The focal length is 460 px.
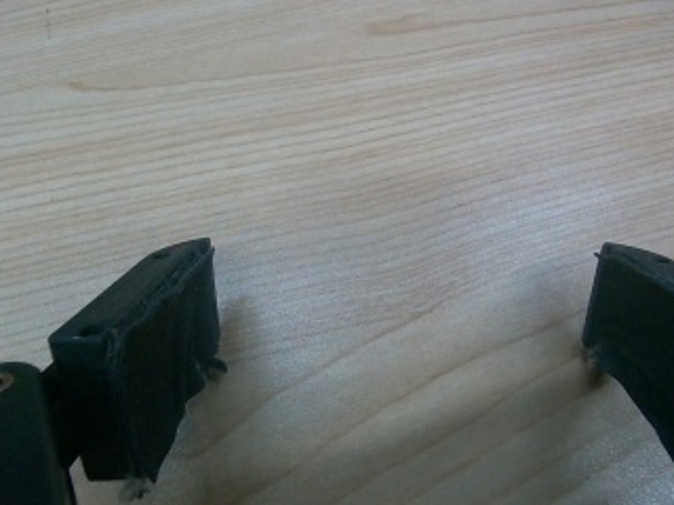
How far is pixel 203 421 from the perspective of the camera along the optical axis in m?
0.098

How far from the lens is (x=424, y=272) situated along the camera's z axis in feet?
0.363

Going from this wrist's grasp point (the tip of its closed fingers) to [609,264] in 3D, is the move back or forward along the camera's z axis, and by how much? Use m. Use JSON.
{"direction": "back", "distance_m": 0.031}

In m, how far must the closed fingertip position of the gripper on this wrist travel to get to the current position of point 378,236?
0.013

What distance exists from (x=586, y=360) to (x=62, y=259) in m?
0.127

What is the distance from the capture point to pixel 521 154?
125mm

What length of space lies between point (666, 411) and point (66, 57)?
179 millimetres

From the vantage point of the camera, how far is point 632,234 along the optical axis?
0.370 ft

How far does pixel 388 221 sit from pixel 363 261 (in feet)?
0.043

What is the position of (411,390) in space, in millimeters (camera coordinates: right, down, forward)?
(16, 30, 99)

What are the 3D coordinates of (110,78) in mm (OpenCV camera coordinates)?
(-68, -53, 141)

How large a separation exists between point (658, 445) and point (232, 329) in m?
0.095

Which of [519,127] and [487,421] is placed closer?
[487,421]

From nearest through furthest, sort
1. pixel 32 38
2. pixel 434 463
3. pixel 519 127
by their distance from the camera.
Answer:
pixel 434 463 < pixel 519 127 < pixel 32 38

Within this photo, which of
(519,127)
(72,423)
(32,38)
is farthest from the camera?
(32,38)

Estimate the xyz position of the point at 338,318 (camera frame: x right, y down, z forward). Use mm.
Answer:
(0, 15, 107)

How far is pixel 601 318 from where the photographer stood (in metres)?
0.085

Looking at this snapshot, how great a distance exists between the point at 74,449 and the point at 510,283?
0.302ft

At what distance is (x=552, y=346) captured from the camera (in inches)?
4.01

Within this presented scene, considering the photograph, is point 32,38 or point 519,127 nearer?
point 519,127

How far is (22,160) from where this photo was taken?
12.9 centimetres

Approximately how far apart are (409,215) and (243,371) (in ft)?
0.182

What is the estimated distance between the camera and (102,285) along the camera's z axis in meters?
0.112

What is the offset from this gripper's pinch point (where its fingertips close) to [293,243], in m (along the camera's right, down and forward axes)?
(-0.026, -0.010, 0.003)

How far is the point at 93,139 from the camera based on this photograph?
0.431 feet

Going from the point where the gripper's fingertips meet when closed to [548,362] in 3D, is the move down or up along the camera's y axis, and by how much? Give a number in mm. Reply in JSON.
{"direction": "down", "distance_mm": 17}

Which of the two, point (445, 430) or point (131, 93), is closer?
point (445, 430)
